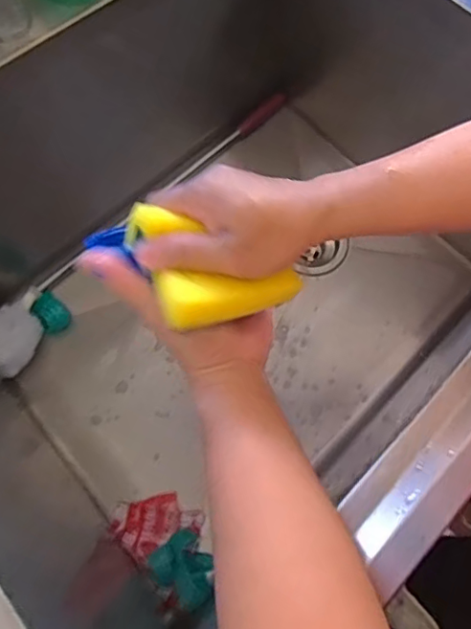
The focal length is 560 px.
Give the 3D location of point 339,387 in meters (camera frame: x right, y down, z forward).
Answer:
(0.144, 0.089, 0.787)

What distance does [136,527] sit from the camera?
0.74 m

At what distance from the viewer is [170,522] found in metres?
0.74

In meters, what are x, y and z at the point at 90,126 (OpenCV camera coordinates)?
(-0.235, -0.312, 0.885)

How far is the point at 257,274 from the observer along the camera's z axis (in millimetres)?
364

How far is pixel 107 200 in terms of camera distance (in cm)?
94.5

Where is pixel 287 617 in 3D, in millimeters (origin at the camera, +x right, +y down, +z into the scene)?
(27, 141, 305)

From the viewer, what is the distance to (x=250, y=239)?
0.35 m

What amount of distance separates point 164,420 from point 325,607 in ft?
1.56

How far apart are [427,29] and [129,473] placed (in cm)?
64.7

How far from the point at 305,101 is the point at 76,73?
0.37 meters

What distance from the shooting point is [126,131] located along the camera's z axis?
35.97 inches

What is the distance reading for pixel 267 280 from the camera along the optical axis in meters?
0.37

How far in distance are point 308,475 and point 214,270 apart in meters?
0.14

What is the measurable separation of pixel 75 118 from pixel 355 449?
65.0cm

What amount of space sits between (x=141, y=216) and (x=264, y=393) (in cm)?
14.1

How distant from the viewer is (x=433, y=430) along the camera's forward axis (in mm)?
386

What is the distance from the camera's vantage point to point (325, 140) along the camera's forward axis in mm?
896
